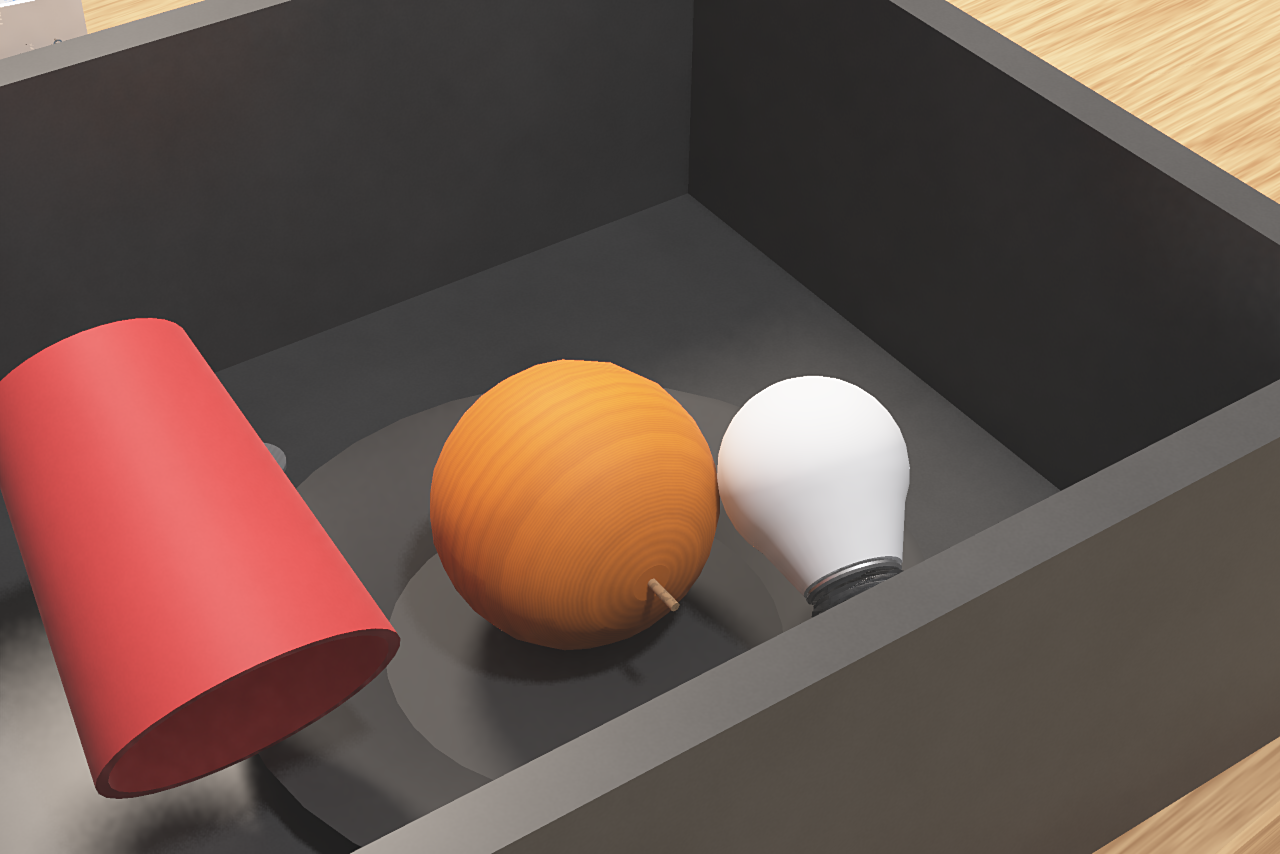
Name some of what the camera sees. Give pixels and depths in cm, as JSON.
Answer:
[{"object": "cup", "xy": [173, 562], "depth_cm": 43.0}]

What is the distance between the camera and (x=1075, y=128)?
52.5cm

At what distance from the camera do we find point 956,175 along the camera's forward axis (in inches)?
22.59

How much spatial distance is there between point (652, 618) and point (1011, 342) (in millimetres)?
146

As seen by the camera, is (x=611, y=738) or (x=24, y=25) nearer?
(x=611, y=738)

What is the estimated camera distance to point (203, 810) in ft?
1.62

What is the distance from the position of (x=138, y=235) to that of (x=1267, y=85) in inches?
17.18

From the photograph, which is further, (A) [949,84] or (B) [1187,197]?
(A) [949,84]

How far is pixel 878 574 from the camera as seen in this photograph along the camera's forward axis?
49.2cm

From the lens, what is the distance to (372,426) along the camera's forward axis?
0.61 m

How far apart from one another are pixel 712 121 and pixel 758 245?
1.74 inches

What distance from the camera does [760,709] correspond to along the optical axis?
365 millimetres

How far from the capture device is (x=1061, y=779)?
456 millimetres

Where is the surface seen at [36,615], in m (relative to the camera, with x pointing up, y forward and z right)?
(-0.051, 0.544, -0.164)

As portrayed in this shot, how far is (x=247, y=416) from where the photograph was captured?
1.998 feet

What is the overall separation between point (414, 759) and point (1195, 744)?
0.629ft

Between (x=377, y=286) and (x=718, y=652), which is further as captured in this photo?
(x=377, y=286)

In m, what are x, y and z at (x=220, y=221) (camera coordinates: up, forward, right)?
(0.061, 0.594, -0.124)
